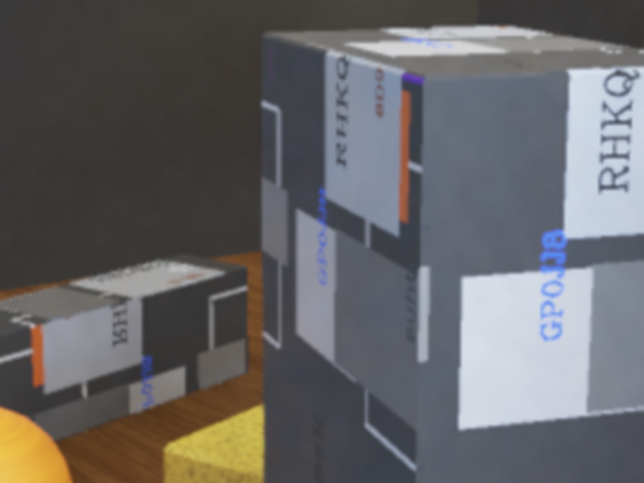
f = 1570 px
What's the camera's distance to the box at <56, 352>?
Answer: about 57.9 centimetres
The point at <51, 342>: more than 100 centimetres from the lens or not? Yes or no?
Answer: no
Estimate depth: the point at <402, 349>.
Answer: about 29.6 centimetres
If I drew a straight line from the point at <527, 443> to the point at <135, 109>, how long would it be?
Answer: about 70.7 centimetres
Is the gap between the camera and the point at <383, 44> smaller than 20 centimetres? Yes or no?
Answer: no
